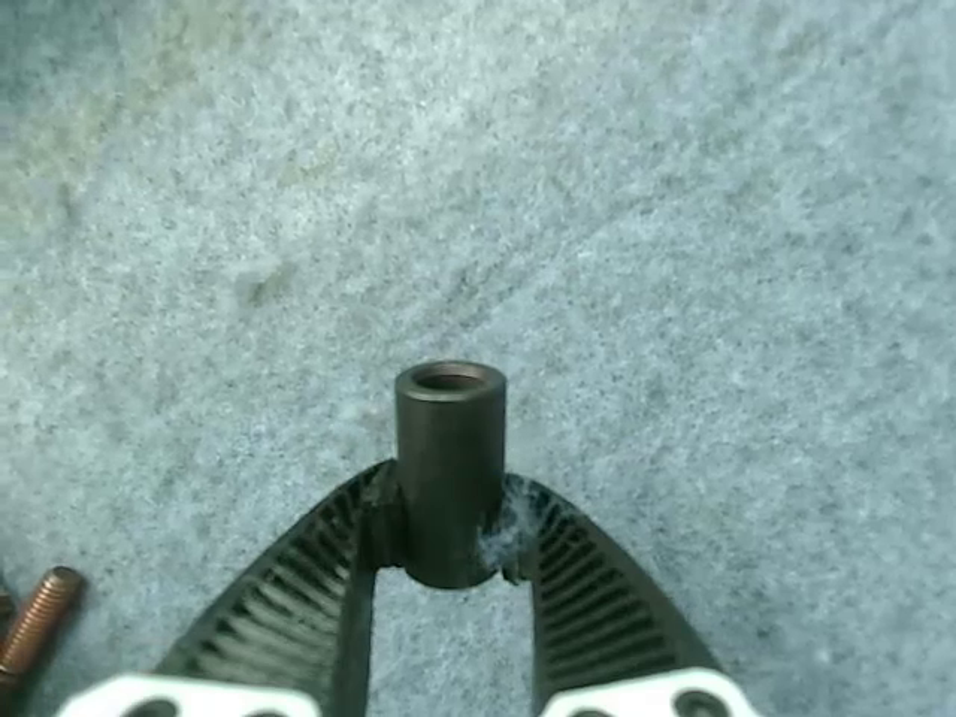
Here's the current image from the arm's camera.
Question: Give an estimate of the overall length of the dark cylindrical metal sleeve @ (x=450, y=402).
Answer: I'd put the dark cylindrical metal sleeve @ (x=450, y=402) at 3.7 cm.

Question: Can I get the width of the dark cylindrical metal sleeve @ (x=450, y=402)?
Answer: 1.7 cm wide.

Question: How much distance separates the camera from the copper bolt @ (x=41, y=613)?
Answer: The copper bolt @ (x=41, y=613) sits about 17.6 cm away.

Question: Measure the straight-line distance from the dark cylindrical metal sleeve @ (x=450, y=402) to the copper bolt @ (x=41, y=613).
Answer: approx 14.6 cm

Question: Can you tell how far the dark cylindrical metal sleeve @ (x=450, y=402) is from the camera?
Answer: That's 10.3 cm.

